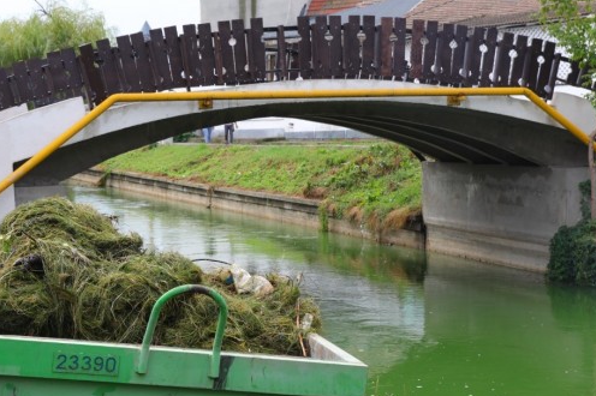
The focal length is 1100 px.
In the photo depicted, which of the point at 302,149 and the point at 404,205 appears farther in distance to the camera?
the point at 302,149

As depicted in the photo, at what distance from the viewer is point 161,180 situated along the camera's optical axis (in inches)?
1530

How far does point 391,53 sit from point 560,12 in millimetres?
3152

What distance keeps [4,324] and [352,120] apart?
1487 centimetres

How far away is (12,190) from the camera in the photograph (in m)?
14.7

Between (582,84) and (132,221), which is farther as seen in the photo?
(132,221)

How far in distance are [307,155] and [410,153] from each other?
4740mm

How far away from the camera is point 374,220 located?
2609 cm

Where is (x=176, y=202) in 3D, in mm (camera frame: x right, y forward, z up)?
(-4103, 36806, -142)

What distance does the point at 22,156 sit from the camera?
1462cm

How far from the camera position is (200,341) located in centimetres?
624

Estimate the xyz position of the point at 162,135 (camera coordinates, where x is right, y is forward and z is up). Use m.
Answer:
(-2.04, 16.45, 0.95)

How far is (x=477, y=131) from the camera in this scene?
62.5 ft

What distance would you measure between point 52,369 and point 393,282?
1475cm

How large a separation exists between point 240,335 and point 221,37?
32.0 feet

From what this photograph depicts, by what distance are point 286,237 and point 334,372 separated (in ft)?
68.7

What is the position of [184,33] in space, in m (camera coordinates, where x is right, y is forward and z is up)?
(-1.61, 15.47, 2.34)

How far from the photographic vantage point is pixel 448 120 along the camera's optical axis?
1846 centimetres

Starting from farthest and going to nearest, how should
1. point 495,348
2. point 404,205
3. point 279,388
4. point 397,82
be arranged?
point 404,205, point 397,82, point 495,348, point 279,388

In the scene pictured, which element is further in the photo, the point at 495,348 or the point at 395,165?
the point at 395,165

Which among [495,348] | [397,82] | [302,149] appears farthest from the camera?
[302,149]

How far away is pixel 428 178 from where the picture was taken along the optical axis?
81.2ft

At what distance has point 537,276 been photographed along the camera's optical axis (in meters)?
20.5
